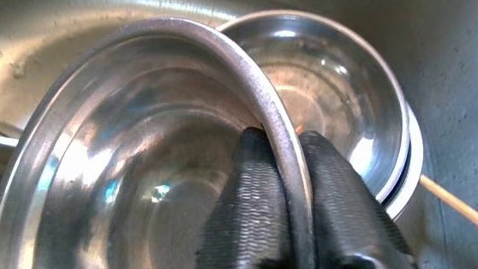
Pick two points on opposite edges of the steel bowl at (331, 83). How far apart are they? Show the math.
Physical span: about 14.7 cm
Edge pixels: (275, 10), (401, 173)
Span in pixels = sqrt((401 - 275)^2 + (173 - 10)^2) = 206 px
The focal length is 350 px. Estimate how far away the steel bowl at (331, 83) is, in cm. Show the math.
Distance = focal length * physical span / span in pixels = 350 * 14.7 / 206 = 25.0 cm
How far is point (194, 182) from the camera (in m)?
0.14
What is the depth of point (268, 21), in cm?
26.7
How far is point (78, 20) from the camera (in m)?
0.35
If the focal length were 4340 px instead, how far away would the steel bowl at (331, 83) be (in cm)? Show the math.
Distance = focal length * physical span / span in pixels = 4340 * 14.7 / 206 = 309.7 cm
